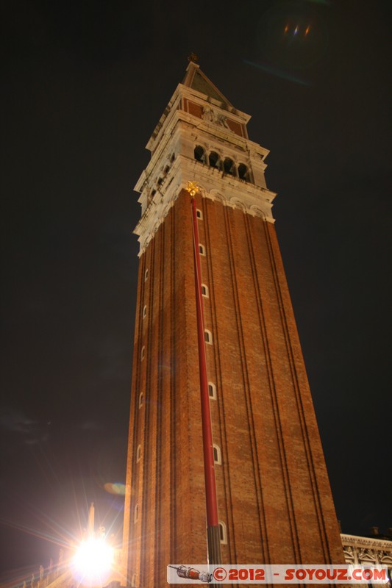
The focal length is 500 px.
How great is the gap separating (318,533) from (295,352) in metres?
11.6

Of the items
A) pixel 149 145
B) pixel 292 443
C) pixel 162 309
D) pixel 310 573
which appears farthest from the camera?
pixel 149 145

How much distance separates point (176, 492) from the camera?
24688mm

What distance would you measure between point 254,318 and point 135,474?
12.8m

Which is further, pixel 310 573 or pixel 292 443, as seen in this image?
pixel 292 443

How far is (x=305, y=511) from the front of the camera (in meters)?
26.0

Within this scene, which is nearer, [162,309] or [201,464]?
[201,464]

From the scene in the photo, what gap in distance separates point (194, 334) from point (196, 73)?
41.6m

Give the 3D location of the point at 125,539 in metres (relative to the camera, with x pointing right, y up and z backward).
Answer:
(-4.17, -14.51, -29.25)

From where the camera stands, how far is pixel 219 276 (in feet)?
116

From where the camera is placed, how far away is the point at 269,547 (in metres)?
23.7

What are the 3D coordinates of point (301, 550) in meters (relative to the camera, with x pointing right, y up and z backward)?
(5.18, -12.62, -24.41)

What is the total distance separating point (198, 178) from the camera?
42.2 metres

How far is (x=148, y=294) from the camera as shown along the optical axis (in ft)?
132

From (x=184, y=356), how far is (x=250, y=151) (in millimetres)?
27908

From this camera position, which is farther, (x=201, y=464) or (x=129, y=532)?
(x=129, y=532)

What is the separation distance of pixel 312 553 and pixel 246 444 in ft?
19.9

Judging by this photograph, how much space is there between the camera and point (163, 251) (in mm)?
40406

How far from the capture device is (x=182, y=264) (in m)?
34.3

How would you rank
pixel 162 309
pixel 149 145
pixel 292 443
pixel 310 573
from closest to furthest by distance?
pixel 310 573 < pixel 292 443 < pixel 162 309 < pixel 149 145

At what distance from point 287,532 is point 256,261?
20073 mm

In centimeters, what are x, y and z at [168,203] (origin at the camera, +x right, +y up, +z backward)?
(-240, 775, -4266)

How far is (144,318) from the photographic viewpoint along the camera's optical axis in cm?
3931
